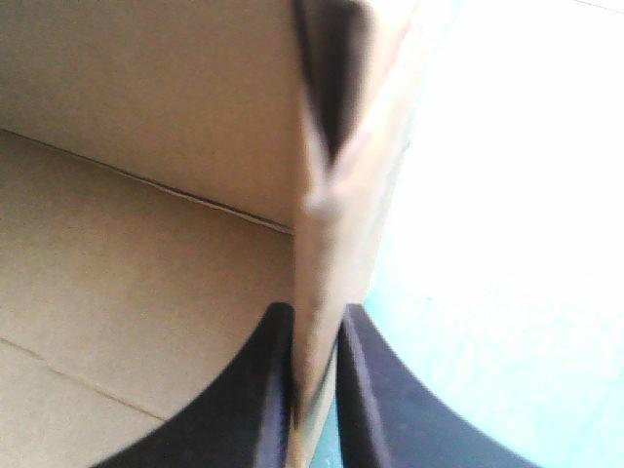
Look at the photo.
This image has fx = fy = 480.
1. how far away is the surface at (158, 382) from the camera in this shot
It's roughly 0.220 m from the lens.
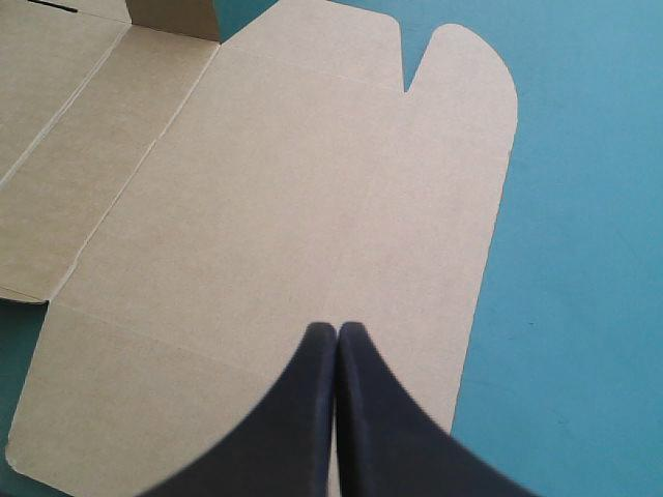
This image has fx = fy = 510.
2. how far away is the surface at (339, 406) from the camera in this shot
It's roughly 0.101 m from the lens.
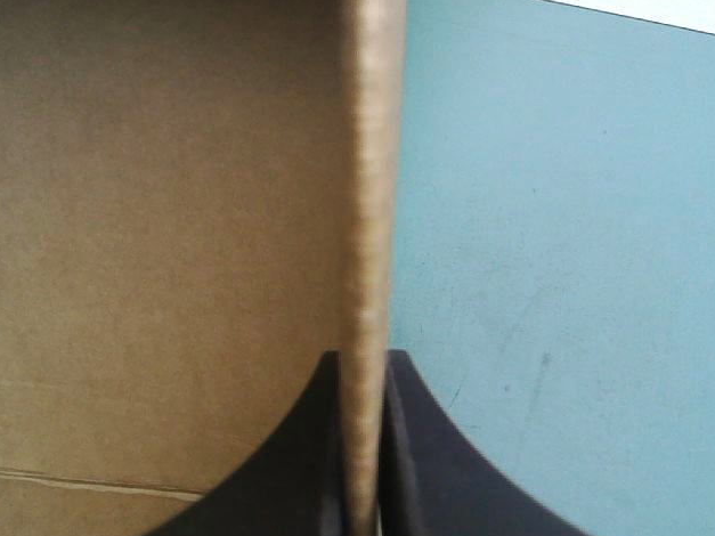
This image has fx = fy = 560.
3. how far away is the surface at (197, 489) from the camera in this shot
It's roughly 0.211 m from the lens.
